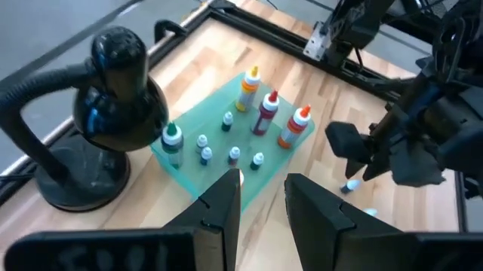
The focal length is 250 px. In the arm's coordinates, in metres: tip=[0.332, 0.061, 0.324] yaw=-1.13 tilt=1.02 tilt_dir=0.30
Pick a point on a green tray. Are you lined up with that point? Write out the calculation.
Green tray: at (200, 121)
Where the gripper would land, going straight down: below the image
Gap right in the image ≈ -0.037 m
Gap up in the image ≈ 0.276 m
Image right, in the arm's axes = (cos(yaw), sin(yaw)) = (cos(-1.13), sin(-1.13)) = (0.427, -0.904)
Image up, in the arm's axes = (-sin(yaw), cos(yaw)) = (0.904, 0.427)
Move = gap right × image right + gap up × image up = -0.037 × (0.427, -0.904) + 0.276 × (0.904, 0.427) = (0.234, 0.151) m
Goal = tip + move = (0.332, 0.061) + (0.234, 0.151) = (0.566, 0.212) m
Length of the move = √(0.234² + 0.151²) = 0.278 m
Lined up (within 0.02 m)? 0.278 ≥ 0.02, so no
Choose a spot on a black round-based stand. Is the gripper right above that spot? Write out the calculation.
Black round-based stand: at (79, 193)
Where the gripper would land, going straight down: below the image
Gap right in the image ≈ -0.196 m
Gap up in the image ≈ 0.100 m
Image right, in the arm's axes = (cos(yaw), sin(yaw)) = (cos(-1.13), sin(-1.13)) = (0.427, -0.904)
Image up, in the arm's axes = (-sin(yaw), cos(yaw)) = (0.904, 0.427)
Move = gap right × image right + gap up × image up = -0.196 × (0.427, -0.904) + 0.100 × (0.904, 0.427) = (0.007, 0.220) m
Goal = tip + move = (0.332, 0.061) + (0.007, 0.220) = (0.339, 0.281) m
Length of the move = √(0.007² + 0.220²) = 0.220 m
Lined up (within 0.02 m)? 0.220 ≥ 0.02, so no
